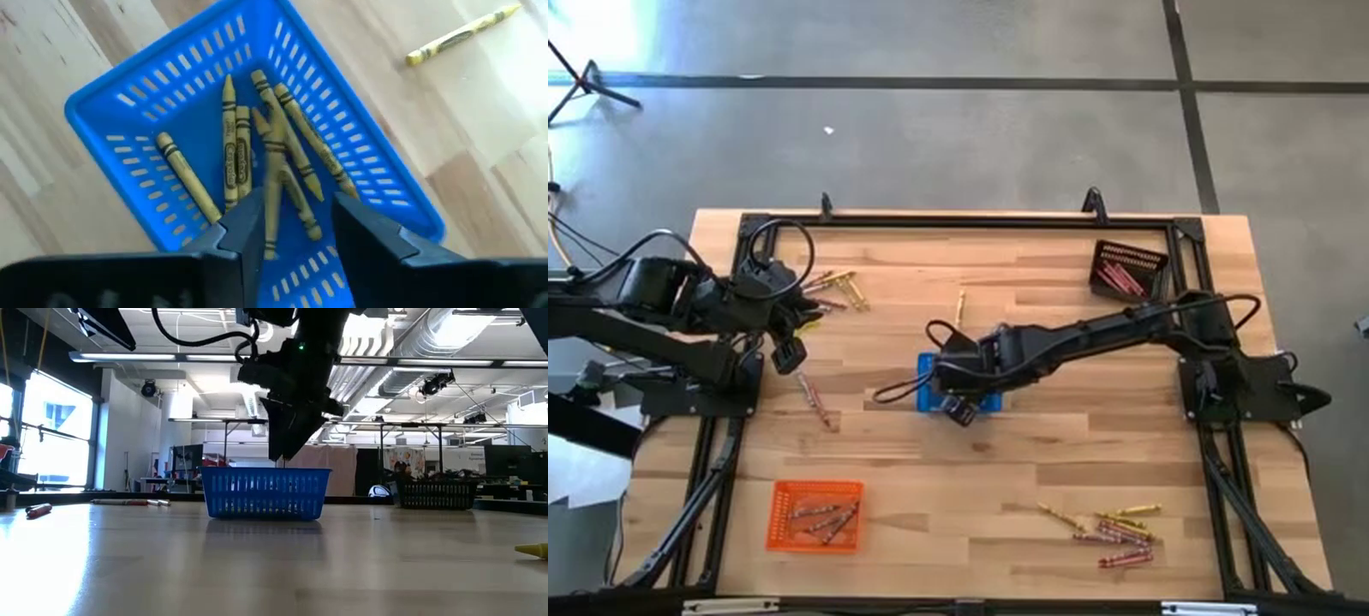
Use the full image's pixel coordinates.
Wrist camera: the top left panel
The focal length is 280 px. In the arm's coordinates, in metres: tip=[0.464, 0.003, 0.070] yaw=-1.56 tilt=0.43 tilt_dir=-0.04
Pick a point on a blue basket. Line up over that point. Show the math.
Blue basket: pixel (129, 120)
Spot straight below the gripper: (292, 191)
Offset right in the picture ≈ -0.091 m
Offset up in the picture ≈ 0.040 m
Picture right, in the arm's axes = (cos(yaw), sin(yaw)) = (cos(-1.56), sin(-1.56)) = (0.011, -1.000)
Picture up, in the arm's axes = (-sin(yaw), cos(yaw)) = (1.000, 0.011)
Move = offset right × picture right + offset up × picture up = -0.091 × (0.011, -1.000) + 0.040 × (1.000, 0.011) = (0.039, 0.091) m
New position = tip + move = (0.464, 0.003) + (0.039, 0.091) = (0.503, 0.094) m
Length of the move = √(0.039² + 0.091²) = 0.099 m
Lined up before moving (within 0.02 m)? 0.099 ≥ 0.02, so no
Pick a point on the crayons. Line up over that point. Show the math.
Crayons: pixel (231, 141)
Spot straight below the gripper: (292, 191)
Offset right in the picture ≈ -0.039 m
Offset up in the picture ≈ 0.031 m
Picture right, in the arm's axes = (cos(yaw), sin(yaw)) = (cos(-1.56), sin(-1.56)) = (0.011, -1.000)
Picture up, in the arm's axes = (-sin(yaw), cos(yaw)) = (1.000, 0.011)
Move = offset right × picture right + offset up × picture up = -0.039 × (0.011, -1.000) + 0.031 × (1.000, 0.011) = (0.031, 0.039) m
New position = tip + move = (0.464, 0.003) + (0.031, 0.039) = (0.495, 0.042) m
Length of the move = √(0.031² + 0.039²) = 0.050 m
Lined up before moving (within 0.02 m)? 0.050 ≥ 0.02, so no
